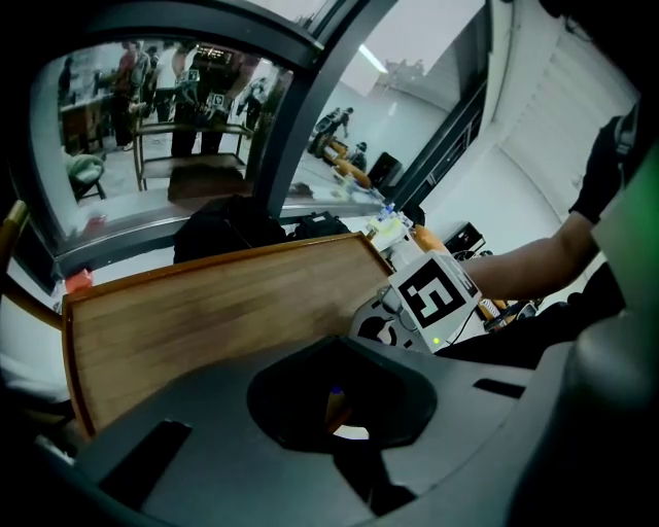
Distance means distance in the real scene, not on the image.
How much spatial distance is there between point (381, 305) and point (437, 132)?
2.06 meters

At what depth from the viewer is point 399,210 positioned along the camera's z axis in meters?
1.84

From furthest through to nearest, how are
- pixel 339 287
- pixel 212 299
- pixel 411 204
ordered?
pixel 411 204 → pixel 339 287 → pixel 212 299

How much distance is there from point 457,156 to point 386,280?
2.73m

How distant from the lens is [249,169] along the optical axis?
53.3 cm

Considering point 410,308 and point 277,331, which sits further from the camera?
point 277,331

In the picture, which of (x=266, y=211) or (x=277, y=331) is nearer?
(x=277, y=331)

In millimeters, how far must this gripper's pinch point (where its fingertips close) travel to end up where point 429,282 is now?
92

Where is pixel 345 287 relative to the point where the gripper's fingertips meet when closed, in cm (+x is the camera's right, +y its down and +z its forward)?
(1.7, 0.2, 20.9)

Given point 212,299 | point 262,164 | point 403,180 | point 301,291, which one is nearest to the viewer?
point 212,299

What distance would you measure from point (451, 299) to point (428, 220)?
3.04m

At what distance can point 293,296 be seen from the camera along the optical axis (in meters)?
0.25

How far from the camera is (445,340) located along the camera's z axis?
115 mm

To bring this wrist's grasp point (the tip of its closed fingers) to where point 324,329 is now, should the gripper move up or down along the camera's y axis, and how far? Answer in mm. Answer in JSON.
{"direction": "down", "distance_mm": 61}

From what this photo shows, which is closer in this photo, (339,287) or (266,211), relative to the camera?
(339,287)

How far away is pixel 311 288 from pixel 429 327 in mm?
199

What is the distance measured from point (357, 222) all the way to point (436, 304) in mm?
1156

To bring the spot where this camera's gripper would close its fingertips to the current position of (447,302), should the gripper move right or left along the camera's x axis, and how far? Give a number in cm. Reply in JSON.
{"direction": "right", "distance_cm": 9.4}

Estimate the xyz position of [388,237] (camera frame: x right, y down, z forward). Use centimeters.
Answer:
(50.7, -22.2, 137.4)

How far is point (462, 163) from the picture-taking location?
1790mm

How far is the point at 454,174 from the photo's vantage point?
1940 mm

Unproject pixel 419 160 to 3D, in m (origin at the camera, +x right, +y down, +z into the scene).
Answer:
(0.965, -1.139, 1.430)

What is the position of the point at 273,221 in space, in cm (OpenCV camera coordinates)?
(-23.6, -15.6, 57.8)

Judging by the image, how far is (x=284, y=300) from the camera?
239 mm

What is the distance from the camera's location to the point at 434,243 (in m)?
1.51

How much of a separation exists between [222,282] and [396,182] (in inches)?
77.43

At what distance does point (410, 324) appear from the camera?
0.545 feet
